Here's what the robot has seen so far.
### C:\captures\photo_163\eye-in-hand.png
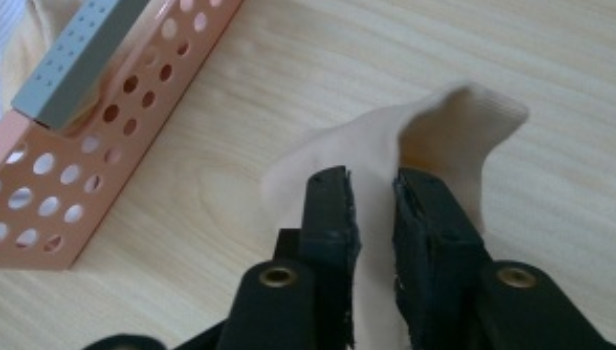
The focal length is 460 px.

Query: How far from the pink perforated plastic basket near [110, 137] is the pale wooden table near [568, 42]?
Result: 212 millimetres.
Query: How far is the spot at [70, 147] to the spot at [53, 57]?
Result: 43 millimetres.
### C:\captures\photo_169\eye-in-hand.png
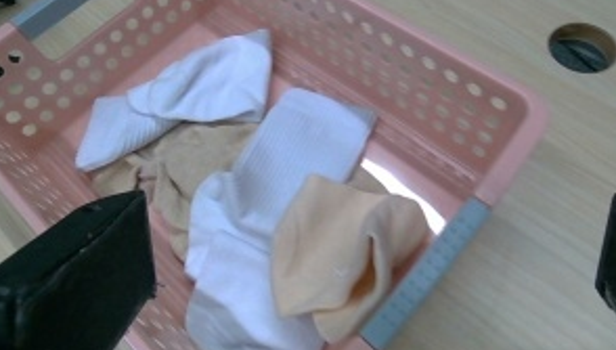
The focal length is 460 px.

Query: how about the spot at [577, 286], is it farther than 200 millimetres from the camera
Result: Yep.
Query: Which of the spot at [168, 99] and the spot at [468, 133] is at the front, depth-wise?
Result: The spot at [468, 133].
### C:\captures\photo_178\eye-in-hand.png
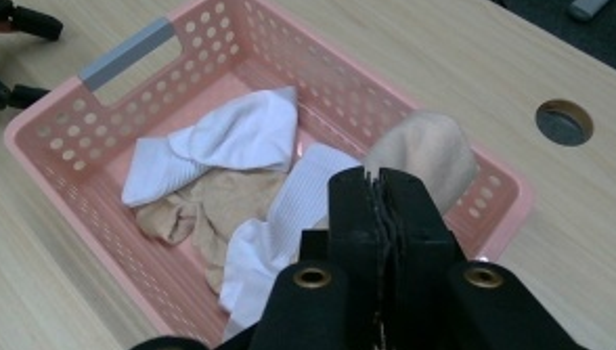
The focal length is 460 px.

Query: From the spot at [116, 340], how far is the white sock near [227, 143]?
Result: 165 millimetres.
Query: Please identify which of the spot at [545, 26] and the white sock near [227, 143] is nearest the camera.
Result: The white sock near [227, 143].
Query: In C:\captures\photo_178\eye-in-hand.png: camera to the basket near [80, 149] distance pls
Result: 365 millimetres.
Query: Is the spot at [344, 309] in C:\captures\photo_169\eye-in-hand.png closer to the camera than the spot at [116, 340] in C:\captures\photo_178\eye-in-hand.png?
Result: Yep.
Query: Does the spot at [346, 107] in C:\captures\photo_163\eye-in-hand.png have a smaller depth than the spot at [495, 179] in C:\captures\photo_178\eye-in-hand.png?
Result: Yep.
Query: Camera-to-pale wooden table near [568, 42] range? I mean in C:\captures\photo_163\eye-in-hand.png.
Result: 206 millimetres.
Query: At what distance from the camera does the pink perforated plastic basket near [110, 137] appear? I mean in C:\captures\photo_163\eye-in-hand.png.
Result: 199 millimetres.
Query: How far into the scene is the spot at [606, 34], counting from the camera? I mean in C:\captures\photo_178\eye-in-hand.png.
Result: 1198 millimetres.
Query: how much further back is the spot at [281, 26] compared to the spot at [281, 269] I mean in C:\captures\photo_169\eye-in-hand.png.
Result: 95 millimetres.
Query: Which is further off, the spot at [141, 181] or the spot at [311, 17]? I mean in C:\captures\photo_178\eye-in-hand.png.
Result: The spot at [311, 17].
